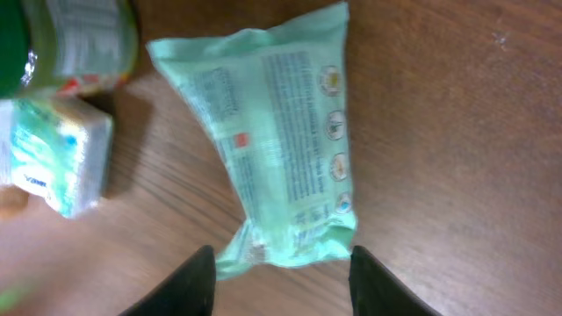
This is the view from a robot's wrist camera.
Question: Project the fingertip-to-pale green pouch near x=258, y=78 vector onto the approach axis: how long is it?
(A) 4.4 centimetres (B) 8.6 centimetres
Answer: (A)

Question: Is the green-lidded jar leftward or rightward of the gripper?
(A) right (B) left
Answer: (B)

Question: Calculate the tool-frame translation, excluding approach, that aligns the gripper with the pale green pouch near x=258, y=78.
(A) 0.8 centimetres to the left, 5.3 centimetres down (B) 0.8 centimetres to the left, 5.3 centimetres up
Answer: (B)

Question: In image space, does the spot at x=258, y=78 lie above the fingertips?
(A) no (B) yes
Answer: (B)

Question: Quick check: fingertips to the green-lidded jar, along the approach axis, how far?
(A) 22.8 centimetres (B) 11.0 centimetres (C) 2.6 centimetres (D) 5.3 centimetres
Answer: (D)

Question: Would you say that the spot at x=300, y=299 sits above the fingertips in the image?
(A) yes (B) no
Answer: (B)

